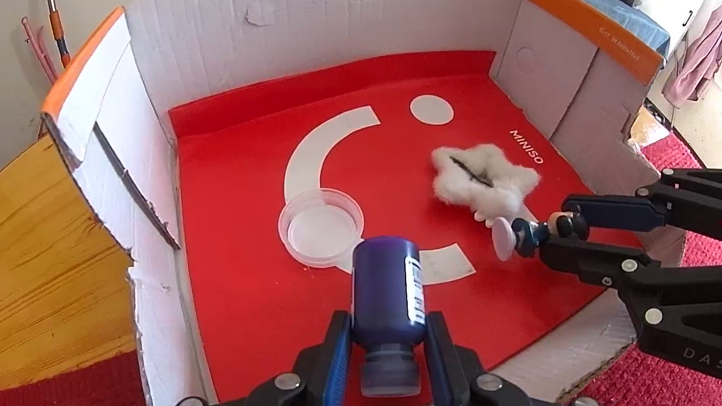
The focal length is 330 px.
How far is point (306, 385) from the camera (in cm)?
7.8
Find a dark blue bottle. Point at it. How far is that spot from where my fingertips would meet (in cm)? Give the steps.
Where the fingertips would meet: pixel (386, 322), depth ≈ 13.1 cm
Dark blue bottle: pixel (387, 290), depth ≈ 11.0 cm
Forward = object depth - fingertip depth = 11.0 - 13.1 = -2.1 cm
Right of the fingertips ≈ 0.0 cm
Down from the fingertips ≈ -1.7 cm
Straight-line distance = √(forward² + right² + down²) = √((-2.1)² + 0.0² + (-1.7)²) = 2.7 cm
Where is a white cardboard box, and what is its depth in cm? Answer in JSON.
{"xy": [291, 7], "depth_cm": 15.2}
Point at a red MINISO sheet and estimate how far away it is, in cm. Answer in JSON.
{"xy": [259, 306], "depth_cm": 13.9}
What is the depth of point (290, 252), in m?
0.154
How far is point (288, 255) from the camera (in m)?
0.153
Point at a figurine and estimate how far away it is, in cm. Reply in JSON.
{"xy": [526, 236], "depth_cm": 14.0}
